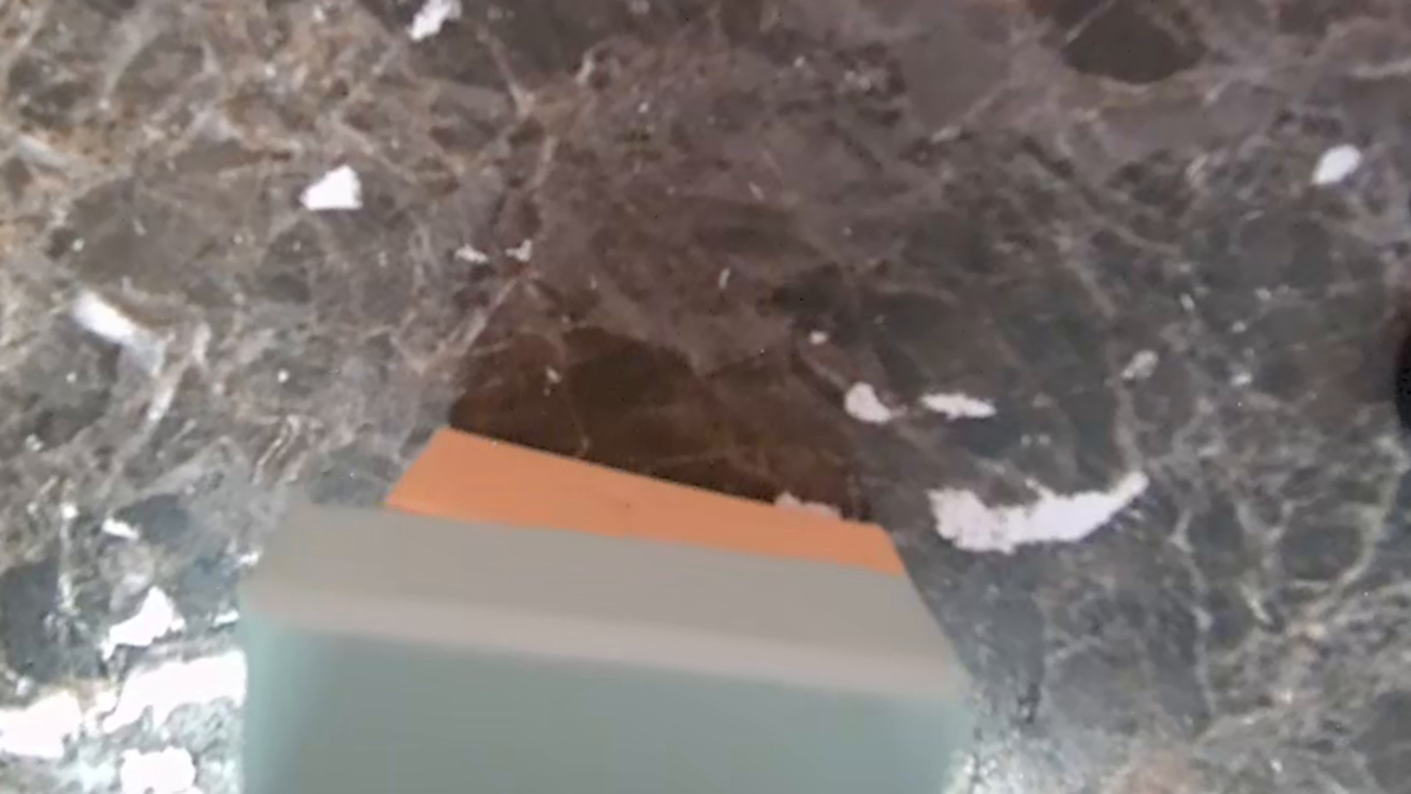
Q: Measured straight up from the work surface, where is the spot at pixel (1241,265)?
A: 0 mm
